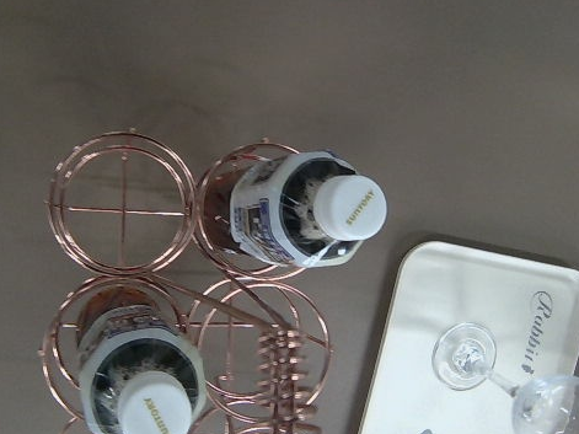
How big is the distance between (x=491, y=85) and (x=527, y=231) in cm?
15.8

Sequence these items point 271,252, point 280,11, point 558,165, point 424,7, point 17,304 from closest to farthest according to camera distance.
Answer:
point 271,252 → point 17,304 → point 280,11 → point 424,7 → point 558,165

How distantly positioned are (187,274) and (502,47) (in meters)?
0.383

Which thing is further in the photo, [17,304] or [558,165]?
[558,165]

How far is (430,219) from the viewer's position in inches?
22.71

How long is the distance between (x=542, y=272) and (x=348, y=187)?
1.358 feet

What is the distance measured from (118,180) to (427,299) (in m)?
0.320

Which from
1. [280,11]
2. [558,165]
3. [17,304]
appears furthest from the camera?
[558,165]

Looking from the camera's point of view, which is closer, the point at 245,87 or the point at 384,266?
the point at 245,87

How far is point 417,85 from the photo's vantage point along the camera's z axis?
1.827 feet

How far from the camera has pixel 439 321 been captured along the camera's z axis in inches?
23.12

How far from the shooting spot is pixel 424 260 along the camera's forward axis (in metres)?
0.573

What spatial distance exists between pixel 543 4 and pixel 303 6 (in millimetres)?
261

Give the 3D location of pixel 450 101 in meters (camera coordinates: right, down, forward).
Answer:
(0.157, -0.113, 0.571)

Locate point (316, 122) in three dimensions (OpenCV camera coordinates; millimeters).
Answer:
(25, -87, 528)

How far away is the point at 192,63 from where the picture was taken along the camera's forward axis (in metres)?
0.487

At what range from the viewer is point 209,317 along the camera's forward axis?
486mm

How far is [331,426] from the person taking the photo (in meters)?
0.569

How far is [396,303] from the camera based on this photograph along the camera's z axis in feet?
1.865

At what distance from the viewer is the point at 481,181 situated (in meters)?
0.591

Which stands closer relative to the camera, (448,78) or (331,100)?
(331,100)

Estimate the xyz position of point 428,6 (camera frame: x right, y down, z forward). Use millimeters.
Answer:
(132, -201, 552)

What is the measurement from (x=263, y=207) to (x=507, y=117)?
0.370m
